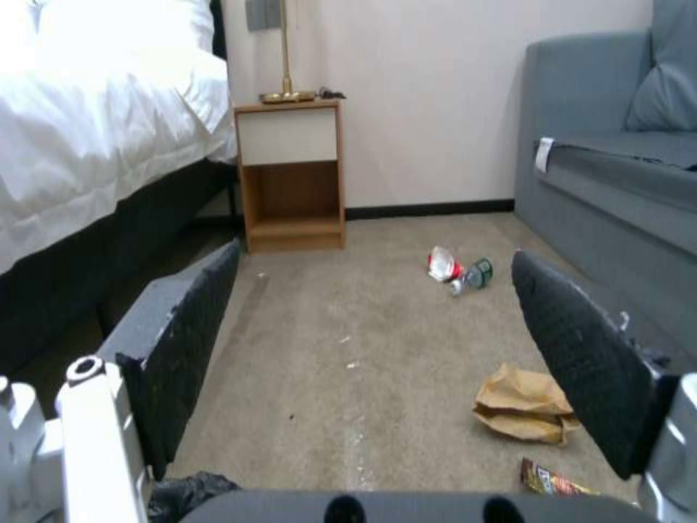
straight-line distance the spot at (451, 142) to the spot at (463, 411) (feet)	3.9
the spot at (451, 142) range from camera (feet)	5.5
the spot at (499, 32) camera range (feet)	5.1
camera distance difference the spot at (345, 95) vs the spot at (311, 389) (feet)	2.3
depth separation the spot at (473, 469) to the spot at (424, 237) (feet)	3.0
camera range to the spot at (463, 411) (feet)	2.4
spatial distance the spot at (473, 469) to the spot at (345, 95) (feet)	4.0
